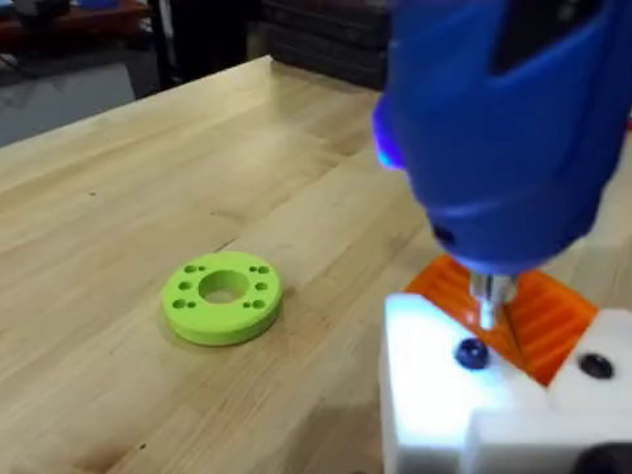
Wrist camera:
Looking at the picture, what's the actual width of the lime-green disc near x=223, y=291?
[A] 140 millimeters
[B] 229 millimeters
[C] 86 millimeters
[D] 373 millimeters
C
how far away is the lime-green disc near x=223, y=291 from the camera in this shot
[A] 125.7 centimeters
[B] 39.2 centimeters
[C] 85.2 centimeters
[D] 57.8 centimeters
B
